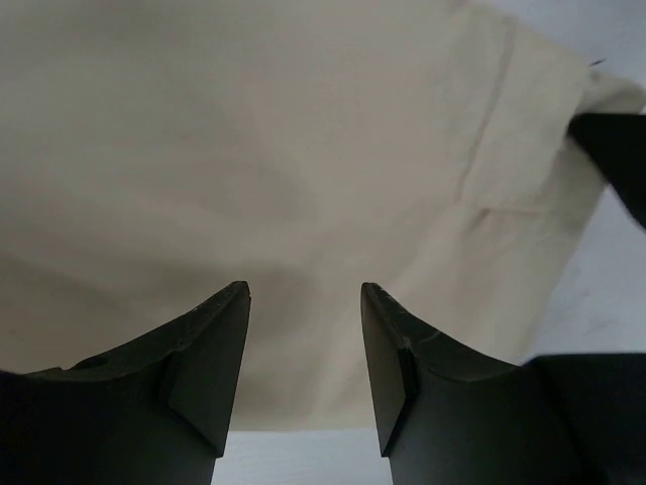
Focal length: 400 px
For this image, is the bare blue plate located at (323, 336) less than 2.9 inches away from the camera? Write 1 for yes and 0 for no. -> I don't see any bare blue plate in this image.
Distance of pixel (72, 335) from the lens? -> approx. 6.7 inches
